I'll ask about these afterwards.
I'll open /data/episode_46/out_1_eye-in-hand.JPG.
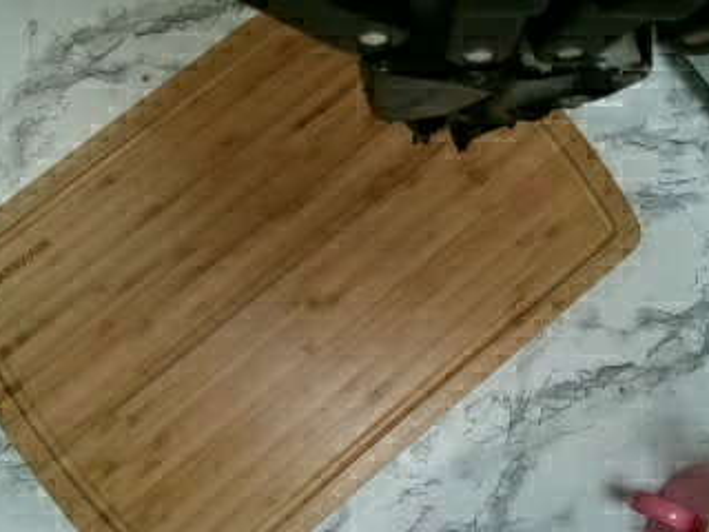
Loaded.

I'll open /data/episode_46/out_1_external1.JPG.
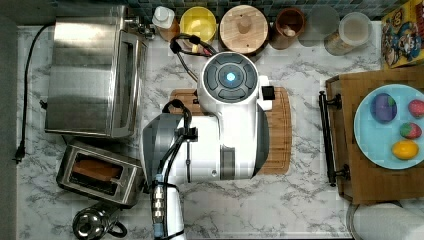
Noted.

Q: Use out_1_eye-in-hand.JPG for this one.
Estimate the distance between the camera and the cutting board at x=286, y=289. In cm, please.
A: Approximately 45.3 cm.
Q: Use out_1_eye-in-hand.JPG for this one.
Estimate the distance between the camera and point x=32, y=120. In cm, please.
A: 48.2 cm or so.
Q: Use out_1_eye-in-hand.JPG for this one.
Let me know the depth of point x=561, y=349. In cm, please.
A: That's 47.4 cm.
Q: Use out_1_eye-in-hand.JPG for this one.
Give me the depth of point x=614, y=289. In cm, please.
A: I'd estimate 48.2 cm.
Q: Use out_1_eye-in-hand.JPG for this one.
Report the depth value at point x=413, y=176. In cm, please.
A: It's about 46.9 cm away.
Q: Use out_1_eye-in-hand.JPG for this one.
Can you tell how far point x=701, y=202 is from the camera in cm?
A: Roughly 49.6 cm from the viewpoint.
